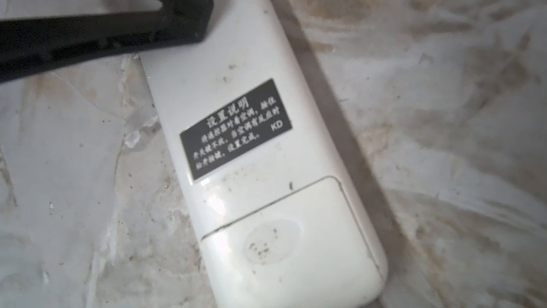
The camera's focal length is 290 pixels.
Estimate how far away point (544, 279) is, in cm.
8.0
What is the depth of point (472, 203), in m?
0.087
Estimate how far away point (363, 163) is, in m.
0.097
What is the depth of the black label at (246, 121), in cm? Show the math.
True size: about 3.6 cm
Opposite edges: (185, 154), (281, 103)
Apparent size = sqrt((281 - 185)^2 + (154 - 103)^2) = 109 px
Depth = focal length * true size / apparent size = 290 * 3.6 / 109 = 9.6 cm
